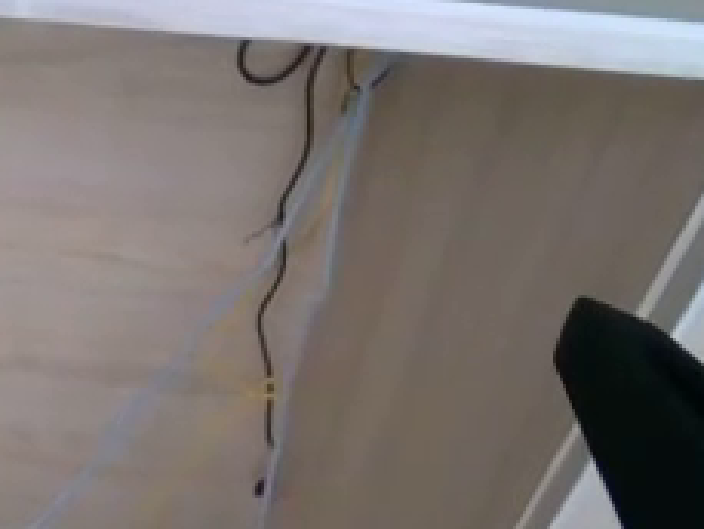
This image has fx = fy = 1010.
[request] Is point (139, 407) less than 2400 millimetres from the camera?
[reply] yes
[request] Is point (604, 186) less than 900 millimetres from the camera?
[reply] yes
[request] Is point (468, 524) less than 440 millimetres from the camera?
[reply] no
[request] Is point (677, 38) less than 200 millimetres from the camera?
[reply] no
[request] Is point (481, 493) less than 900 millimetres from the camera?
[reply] yes
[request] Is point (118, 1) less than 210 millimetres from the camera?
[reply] no
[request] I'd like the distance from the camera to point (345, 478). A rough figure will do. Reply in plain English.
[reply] Somewhere near 815 millimetres.
